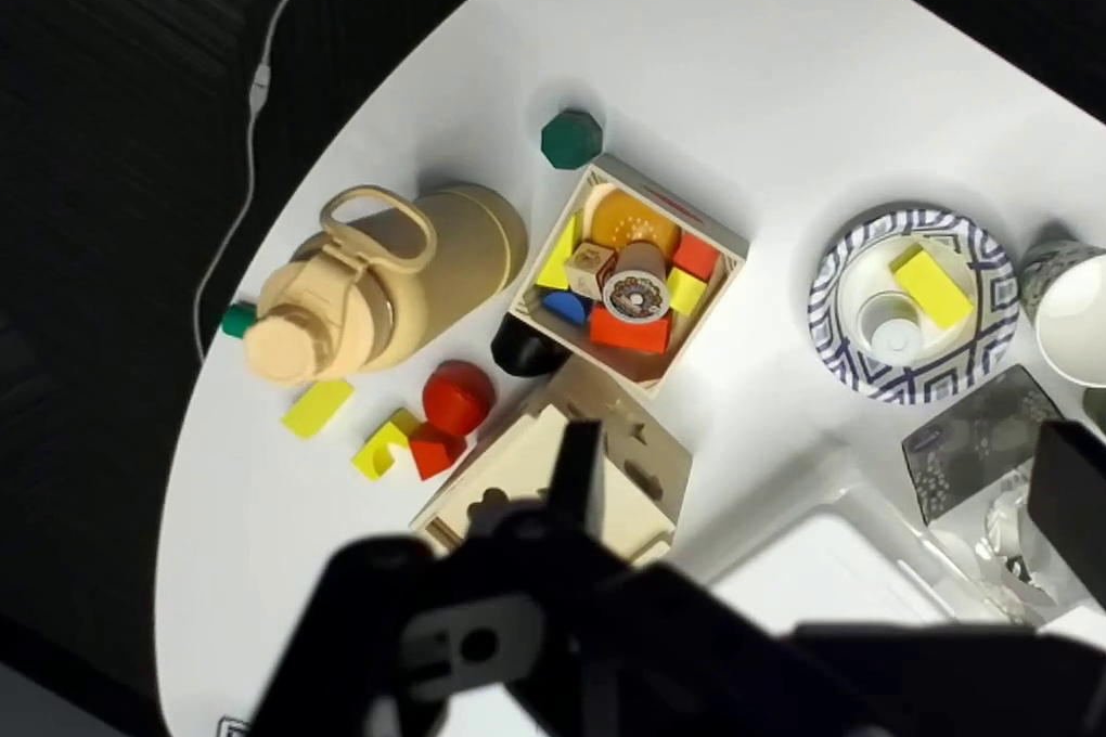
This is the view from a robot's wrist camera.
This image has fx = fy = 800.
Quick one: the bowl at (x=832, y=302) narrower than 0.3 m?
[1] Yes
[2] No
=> 1
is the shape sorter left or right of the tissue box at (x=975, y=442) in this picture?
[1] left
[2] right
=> 1
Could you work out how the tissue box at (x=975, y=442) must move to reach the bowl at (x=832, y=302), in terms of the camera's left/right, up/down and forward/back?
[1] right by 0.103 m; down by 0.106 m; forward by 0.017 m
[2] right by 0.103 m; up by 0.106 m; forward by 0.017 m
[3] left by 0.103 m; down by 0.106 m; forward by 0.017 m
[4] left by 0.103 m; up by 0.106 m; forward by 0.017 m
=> 4
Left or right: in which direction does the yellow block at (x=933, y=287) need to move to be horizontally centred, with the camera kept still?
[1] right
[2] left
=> 2
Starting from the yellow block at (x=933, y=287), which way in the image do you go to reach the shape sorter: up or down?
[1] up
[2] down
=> 2
